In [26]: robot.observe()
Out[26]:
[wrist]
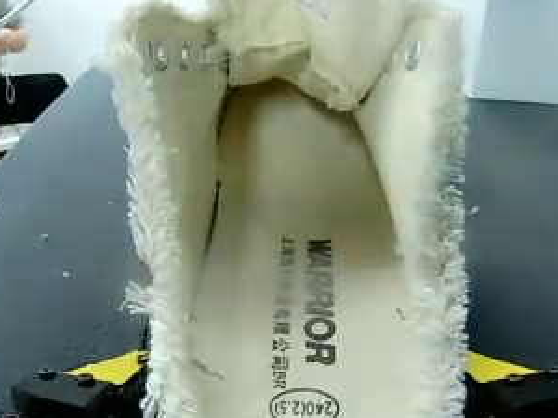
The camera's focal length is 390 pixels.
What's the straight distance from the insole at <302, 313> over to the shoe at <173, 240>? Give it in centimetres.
4.7 centimetres
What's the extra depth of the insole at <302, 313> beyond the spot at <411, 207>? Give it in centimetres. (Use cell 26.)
2.5 centimetres
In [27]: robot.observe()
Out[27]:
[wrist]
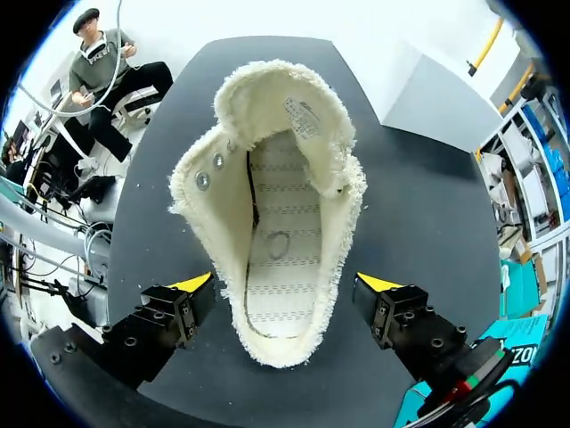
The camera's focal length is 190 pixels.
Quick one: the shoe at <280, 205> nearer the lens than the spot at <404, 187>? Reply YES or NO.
YES
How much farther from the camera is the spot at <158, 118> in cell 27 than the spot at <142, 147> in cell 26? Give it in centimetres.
13.5 centimetres
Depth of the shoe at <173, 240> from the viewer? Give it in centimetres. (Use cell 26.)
9.1 centimetres
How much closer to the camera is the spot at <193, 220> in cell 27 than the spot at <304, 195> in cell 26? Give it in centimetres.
5.5 centimetres
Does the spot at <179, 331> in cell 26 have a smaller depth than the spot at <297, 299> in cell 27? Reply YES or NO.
YES
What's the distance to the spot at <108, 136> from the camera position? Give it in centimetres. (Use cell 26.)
25.5 centimetres
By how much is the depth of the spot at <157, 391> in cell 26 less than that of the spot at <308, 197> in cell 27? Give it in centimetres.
11.0 centimetres
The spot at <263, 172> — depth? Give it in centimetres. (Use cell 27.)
19.2 centimetres
